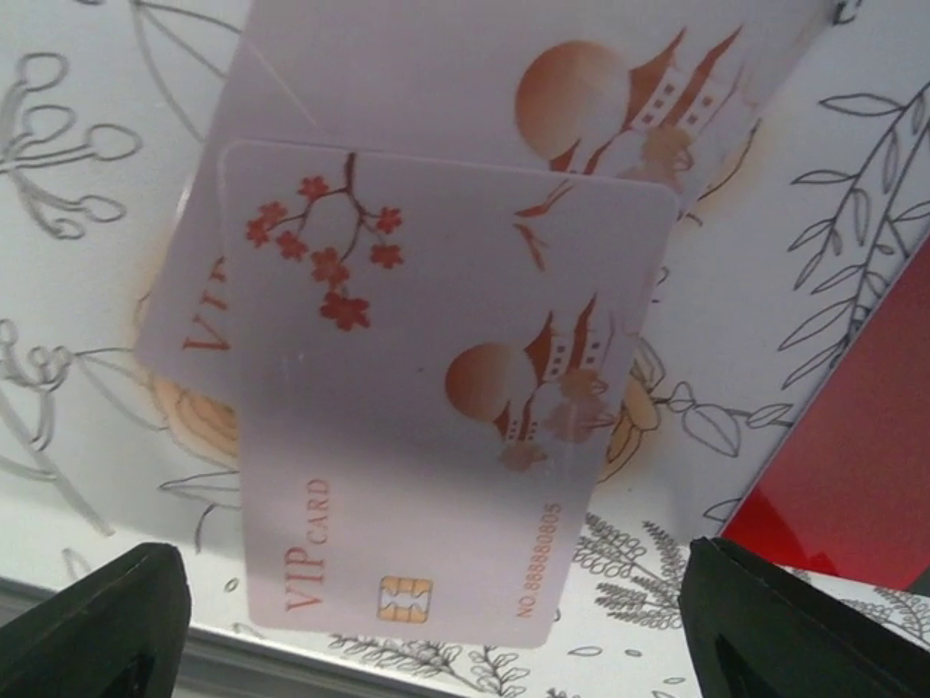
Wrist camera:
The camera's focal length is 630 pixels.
If this image were shown on a transparent display and viewed from its front, is the pale VIP card near (441,282) to the left or right of the red VIP card near (894,502)? Answer: left
If the robot turned its wrist camera as little as possible so that the red VIP card near (894,502) just slipped out of view, would it turn right or left? Answer: left
